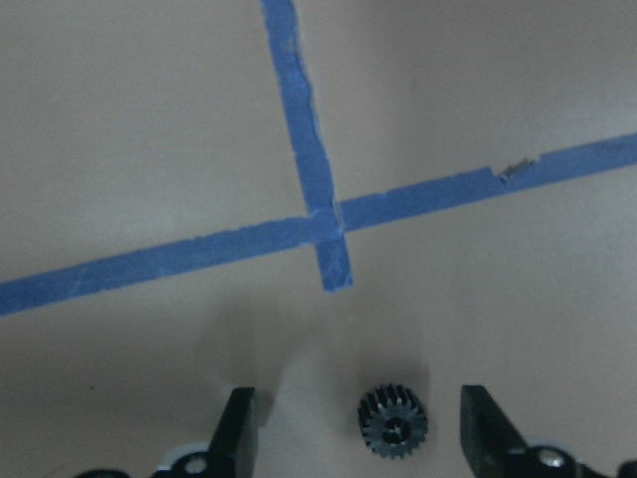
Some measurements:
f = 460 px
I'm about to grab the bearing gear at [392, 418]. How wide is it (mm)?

about 21 millimeters

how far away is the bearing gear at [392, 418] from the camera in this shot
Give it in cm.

about 15.1 centimeters

